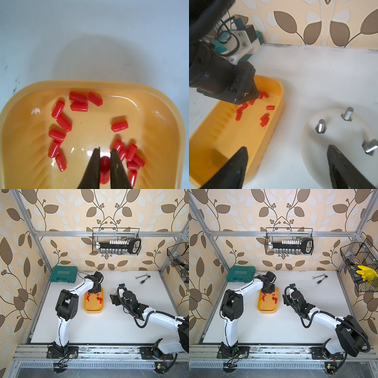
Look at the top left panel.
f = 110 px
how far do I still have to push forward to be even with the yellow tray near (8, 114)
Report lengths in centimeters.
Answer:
1.0
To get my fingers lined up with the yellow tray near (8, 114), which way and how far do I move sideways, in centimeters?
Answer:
left: 8.3
